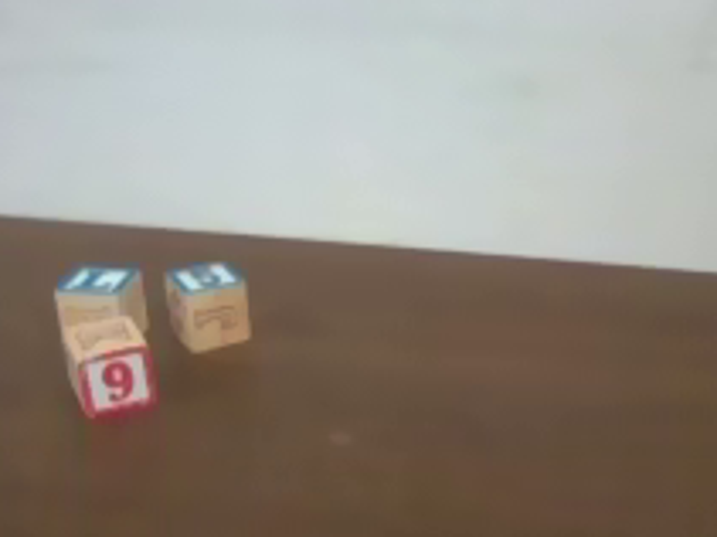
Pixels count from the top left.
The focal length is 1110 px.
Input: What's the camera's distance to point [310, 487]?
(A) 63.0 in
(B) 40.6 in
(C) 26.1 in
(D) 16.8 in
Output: D
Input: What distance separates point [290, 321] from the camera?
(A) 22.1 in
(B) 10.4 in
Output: A
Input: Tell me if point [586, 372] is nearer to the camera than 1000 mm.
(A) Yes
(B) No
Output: A
